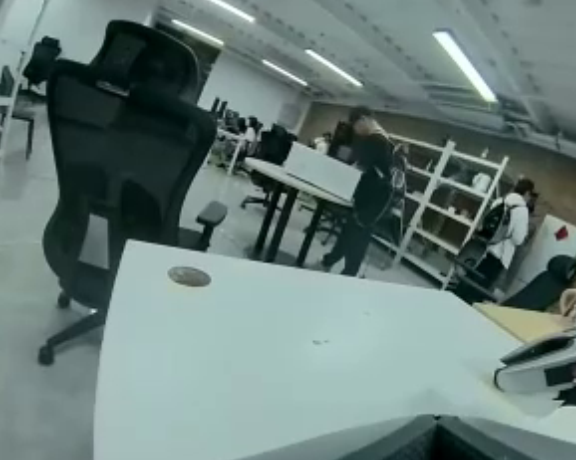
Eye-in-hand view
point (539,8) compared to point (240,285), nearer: point (240,285)
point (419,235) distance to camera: 4.19 metres
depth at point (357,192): 2.43 metres
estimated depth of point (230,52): 6.12 metres
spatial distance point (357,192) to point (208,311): 2.18 metres
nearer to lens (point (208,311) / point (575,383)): point (575,383)
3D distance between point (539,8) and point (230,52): 5.66 metres
